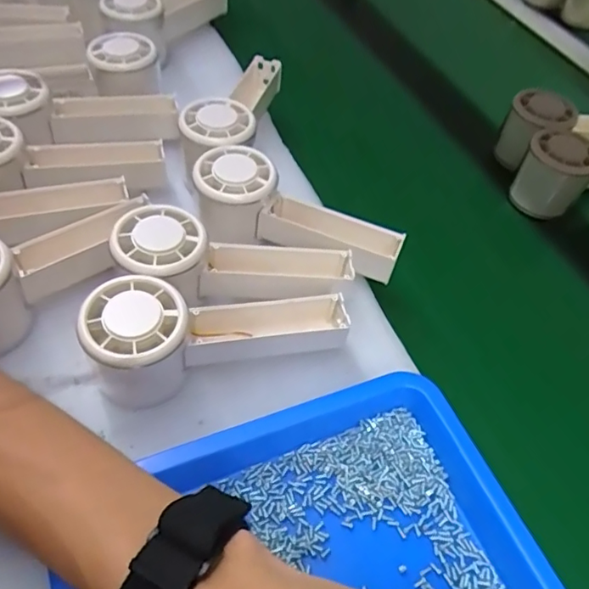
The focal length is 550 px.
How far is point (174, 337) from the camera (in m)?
0.304
